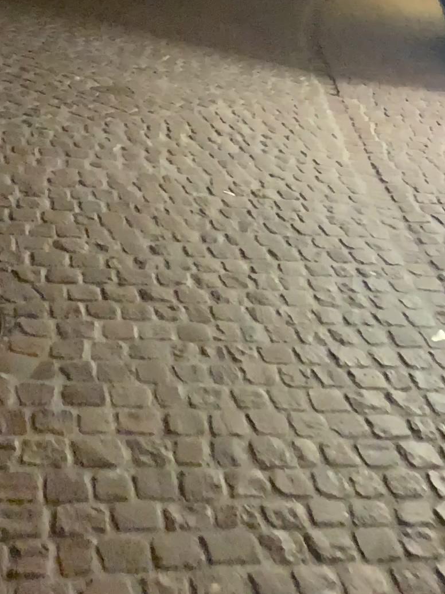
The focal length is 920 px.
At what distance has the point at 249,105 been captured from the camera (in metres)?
4.75

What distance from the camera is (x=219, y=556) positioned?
185 cm

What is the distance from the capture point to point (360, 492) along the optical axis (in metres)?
2.10

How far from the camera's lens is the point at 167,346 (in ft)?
8.38

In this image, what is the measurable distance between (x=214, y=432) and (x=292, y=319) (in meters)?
0.66

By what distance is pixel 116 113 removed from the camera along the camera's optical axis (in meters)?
4.28

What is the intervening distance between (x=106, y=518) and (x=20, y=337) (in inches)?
29.1

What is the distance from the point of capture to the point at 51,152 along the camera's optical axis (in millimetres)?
3715

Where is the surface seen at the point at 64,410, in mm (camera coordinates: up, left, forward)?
(-271, 378, 2211)

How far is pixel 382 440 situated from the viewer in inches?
90.4

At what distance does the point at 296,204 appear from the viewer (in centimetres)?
367

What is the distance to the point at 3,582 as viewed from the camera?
1.71m

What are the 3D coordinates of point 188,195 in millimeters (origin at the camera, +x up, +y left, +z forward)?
(394, 129, 3560)

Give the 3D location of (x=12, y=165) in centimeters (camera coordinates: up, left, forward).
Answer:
(50, 80, 353)
